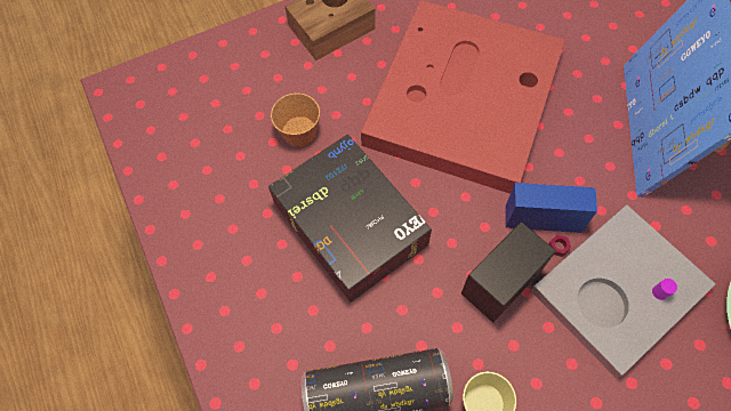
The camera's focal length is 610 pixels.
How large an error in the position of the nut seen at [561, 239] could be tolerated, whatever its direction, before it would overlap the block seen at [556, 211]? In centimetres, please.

0.8 centimetres.

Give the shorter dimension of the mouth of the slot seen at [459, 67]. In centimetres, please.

3.1 centimetres.

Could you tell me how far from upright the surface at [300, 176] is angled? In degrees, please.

90 degrees.

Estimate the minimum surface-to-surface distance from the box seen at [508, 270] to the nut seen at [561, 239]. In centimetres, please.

2.2 centimetres.

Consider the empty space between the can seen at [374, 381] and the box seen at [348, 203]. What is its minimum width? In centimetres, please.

6.6 centimetres.

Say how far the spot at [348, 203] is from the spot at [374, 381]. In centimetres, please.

18.1 centimetres.

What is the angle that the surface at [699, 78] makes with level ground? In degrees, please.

77 degrees.

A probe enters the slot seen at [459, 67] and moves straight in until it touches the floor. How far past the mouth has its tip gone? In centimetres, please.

0.6 centimetres.

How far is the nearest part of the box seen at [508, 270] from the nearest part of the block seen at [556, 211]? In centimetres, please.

1.9 centimetres.

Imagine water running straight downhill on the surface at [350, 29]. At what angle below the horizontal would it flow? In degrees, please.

89 degrees.

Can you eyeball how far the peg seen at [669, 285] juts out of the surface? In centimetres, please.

2.1 centimetres.

